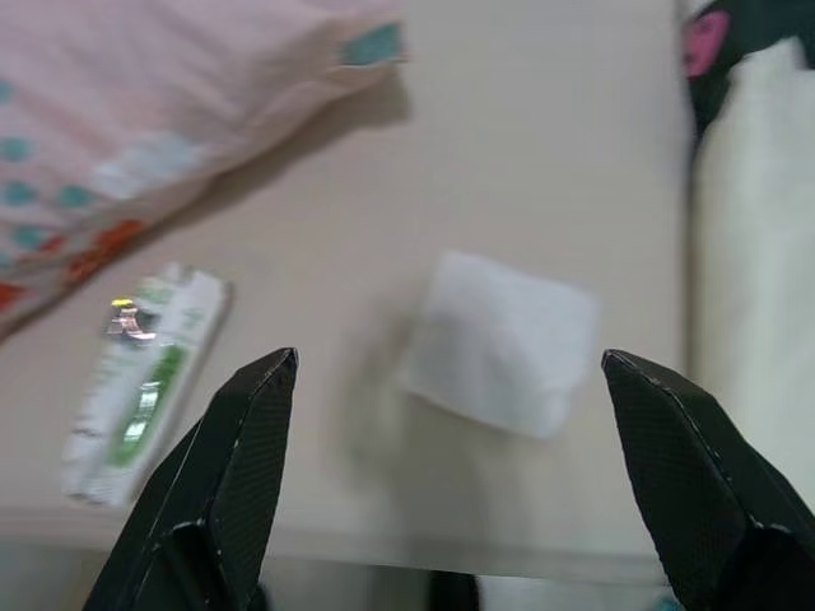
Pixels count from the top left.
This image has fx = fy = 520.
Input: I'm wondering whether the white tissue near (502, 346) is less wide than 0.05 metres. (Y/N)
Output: N
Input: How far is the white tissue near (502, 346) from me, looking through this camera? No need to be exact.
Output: 30 centimetres
